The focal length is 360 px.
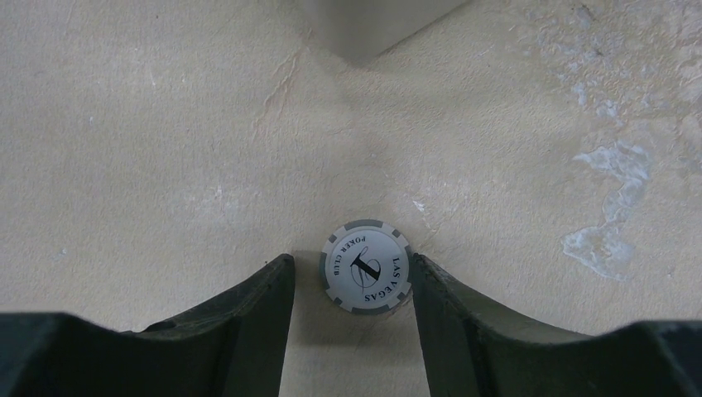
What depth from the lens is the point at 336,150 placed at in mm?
152

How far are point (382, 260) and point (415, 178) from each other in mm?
38

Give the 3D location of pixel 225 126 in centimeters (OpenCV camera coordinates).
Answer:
(-5.6, -3.2, 15.1)

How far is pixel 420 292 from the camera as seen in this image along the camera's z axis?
13.3 centimetres

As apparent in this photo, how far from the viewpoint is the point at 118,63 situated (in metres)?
0.151

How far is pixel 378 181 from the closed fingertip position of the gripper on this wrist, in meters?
0.037

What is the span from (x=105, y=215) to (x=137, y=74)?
0.062 meters

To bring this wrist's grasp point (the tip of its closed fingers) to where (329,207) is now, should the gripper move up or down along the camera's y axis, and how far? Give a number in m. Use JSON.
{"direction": "up", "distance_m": 0.025}

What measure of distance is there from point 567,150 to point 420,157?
0.063 meters

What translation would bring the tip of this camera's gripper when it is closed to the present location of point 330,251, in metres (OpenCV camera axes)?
(-0.009, -0.006, 0.003)

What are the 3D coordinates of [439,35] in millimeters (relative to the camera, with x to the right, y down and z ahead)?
(35, -71, 150)

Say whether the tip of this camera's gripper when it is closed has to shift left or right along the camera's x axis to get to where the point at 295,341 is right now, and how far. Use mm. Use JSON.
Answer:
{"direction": "left", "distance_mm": 25}

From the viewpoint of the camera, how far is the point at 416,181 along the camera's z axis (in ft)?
0.499

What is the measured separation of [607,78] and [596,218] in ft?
0.196

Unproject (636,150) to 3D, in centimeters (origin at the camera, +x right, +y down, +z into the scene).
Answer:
(11.9, -2.3, 15.2)

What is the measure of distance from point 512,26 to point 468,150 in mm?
56

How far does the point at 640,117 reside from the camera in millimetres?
151

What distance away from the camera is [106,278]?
15.3 cm

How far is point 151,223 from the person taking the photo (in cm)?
15.3

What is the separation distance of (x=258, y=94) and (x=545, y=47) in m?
0.123

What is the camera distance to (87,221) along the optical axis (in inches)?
6.00

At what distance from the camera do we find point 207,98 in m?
0.151
